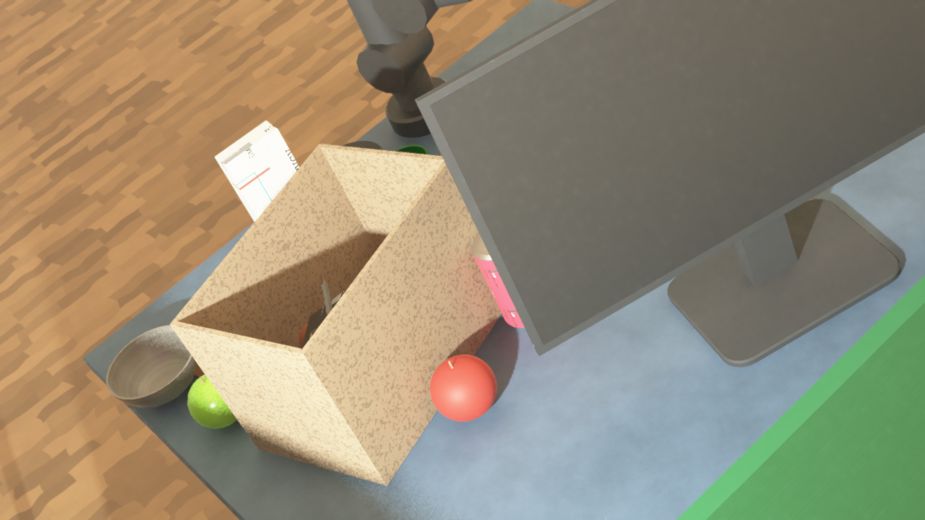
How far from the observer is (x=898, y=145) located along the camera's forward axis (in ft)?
5.01

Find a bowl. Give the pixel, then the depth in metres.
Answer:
(151, 369), 1.856 metres

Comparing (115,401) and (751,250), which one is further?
(115,401)

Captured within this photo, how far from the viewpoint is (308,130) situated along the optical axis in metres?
3.82

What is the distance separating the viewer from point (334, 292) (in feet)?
5.75

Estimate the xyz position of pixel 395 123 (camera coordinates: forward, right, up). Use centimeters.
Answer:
(203.9, -9.6, 19.6)

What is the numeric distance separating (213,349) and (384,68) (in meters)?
0.59

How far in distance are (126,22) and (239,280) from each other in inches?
130.83

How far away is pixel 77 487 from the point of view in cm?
310.1

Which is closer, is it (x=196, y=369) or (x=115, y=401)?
(x=196, y=369)

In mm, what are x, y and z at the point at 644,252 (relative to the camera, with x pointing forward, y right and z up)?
(1475, 190, 8)

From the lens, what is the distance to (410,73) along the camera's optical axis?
1.98 metres

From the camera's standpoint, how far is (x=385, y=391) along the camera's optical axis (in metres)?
1.54

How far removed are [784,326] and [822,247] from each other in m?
0.12

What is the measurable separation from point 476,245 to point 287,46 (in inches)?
106.54

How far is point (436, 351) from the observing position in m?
1.61

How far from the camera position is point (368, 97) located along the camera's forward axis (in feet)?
12.58

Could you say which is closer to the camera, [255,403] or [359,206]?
[255,403]
